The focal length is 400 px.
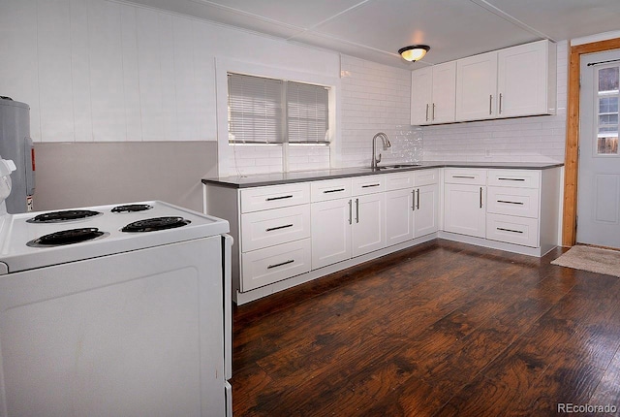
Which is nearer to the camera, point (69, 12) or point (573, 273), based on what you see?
point (69, 12)

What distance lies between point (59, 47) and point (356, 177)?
2621 millimetres

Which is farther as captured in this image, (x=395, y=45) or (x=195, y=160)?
(x=395, y=45)

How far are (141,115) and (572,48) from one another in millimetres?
4557

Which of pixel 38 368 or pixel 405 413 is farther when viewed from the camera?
pixel 405 413

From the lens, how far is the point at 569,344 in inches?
92.6

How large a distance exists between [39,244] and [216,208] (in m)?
2.34

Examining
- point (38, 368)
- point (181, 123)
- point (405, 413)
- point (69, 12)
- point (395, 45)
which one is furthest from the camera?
point (395, 45)

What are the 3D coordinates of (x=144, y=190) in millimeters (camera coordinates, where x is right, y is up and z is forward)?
(-1341, 145, 3223)

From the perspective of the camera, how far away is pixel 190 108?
11.3 feet

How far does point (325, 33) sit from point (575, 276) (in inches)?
128

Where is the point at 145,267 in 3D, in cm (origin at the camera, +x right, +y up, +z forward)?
(-47, -17, 114)

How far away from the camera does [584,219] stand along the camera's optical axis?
4582mm

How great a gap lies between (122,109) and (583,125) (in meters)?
4.76

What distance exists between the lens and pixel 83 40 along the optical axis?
2877 millimetres

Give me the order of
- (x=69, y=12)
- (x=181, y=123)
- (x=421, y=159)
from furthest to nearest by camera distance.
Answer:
(x=421, y=159) → (x=181, y=123) → (x=69, y=12)

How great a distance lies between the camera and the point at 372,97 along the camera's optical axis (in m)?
5.09

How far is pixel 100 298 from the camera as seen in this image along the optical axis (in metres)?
1.05

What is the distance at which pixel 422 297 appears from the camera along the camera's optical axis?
315cm

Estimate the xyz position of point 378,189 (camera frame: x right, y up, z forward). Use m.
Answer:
(0.72, 0.20, 4.18)

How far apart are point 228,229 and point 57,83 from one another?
2.29m

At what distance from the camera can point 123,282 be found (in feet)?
3.59

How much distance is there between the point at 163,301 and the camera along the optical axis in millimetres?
1178
